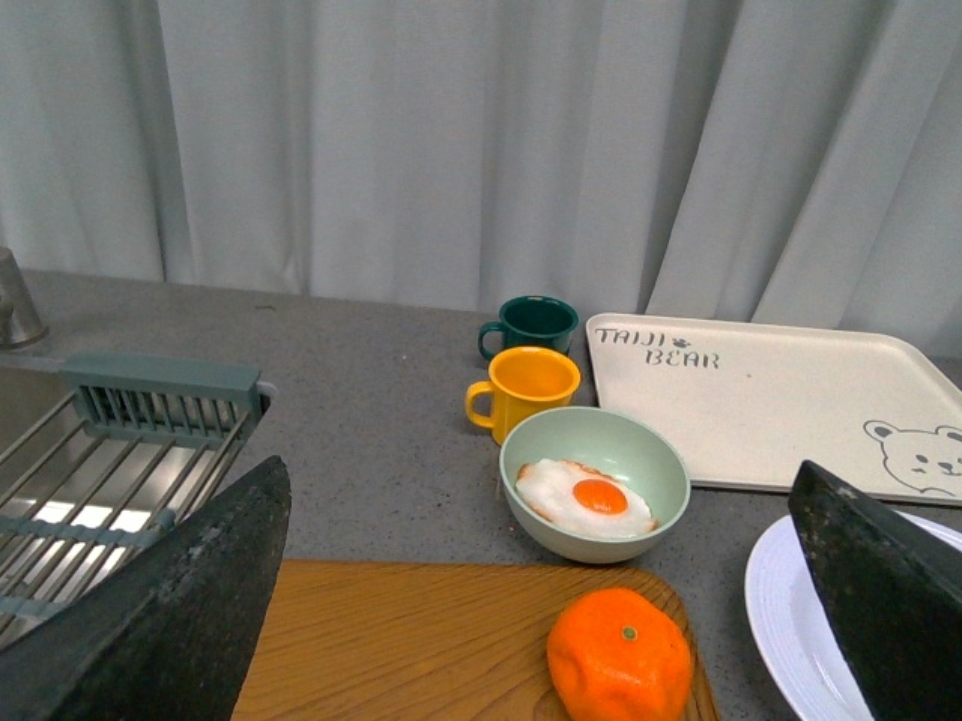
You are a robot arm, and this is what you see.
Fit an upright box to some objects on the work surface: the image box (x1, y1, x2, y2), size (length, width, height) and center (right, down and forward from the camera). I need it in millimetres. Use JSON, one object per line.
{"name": "green bowl", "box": [499, 406, 691, 563], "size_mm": [130, 130, 56], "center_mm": [80, 100, 440]}

